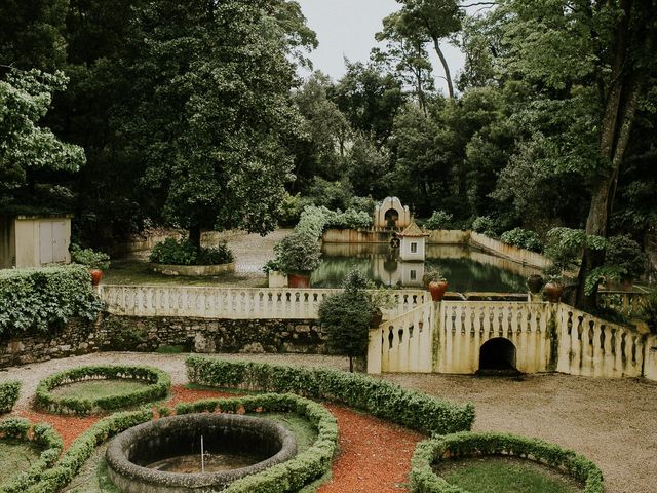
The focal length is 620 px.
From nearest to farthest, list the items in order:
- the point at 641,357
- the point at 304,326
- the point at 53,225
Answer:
the point at 641,357 < the point at 304,326 < the point at 53,225

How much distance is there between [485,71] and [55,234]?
42.5 metres

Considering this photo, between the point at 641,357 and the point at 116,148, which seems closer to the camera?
the point at 641,357

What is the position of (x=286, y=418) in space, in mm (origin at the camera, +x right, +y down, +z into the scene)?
(-774, 3199, 11523)

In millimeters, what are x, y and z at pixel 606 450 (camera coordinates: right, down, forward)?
(4473, 3282, 9977)

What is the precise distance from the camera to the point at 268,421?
1022cm

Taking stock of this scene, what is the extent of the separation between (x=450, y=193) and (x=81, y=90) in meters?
36.1

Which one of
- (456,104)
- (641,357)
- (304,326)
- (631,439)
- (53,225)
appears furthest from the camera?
(456,104)

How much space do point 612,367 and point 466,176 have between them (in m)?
37.0

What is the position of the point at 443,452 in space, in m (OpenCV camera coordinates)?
(1.79, 3.20, 9.62)

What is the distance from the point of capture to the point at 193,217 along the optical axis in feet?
81.9

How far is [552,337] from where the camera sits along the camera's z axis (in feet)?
47.6

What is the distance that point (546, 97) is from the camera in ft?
100

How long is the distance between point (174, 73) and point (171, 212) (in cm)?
536

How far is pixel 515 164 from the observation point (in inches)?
1432

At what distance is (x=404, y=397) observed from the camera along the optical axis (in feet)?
36.6

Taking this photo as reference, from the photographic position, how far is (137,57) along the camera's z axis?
25094mm

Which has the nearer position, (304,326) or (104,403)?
(104,403)

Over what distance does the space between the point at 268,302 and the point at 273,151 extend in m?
9.80

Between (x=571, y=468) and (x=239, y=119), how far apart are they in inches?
756

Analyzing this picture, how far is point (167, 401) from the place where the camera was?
41.5 feet

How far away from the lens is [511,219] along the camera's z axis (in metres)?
40.0
